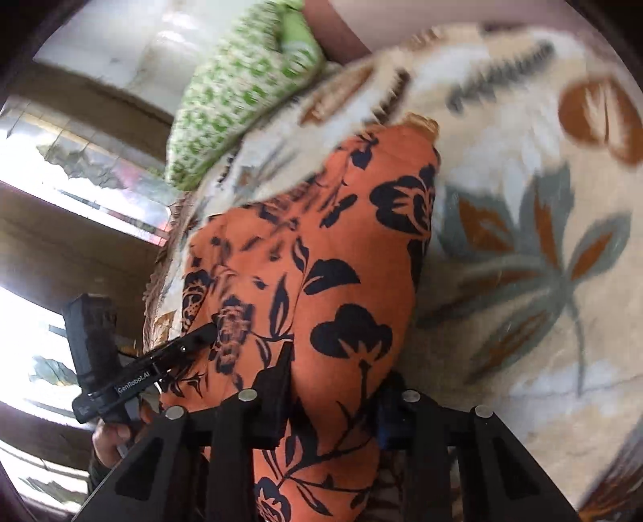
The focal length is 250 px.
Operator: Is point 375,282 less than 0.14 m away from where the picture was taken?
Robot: Yes
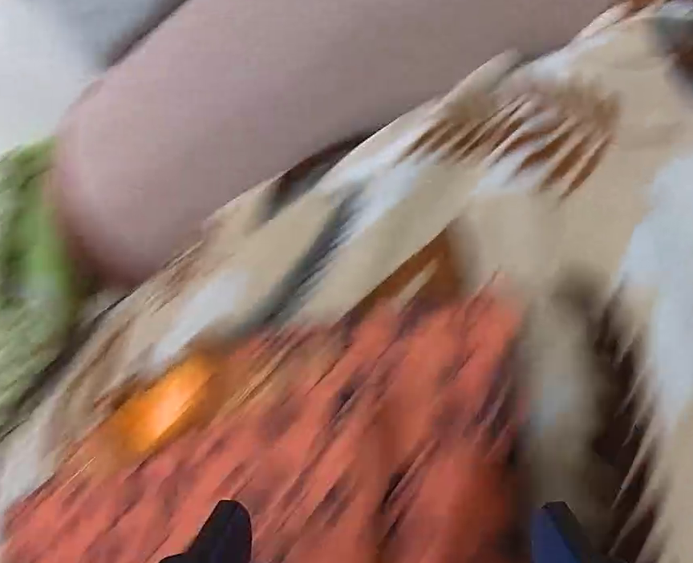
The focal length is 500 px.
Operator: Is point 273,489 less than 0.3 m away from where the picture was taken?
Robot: Yes
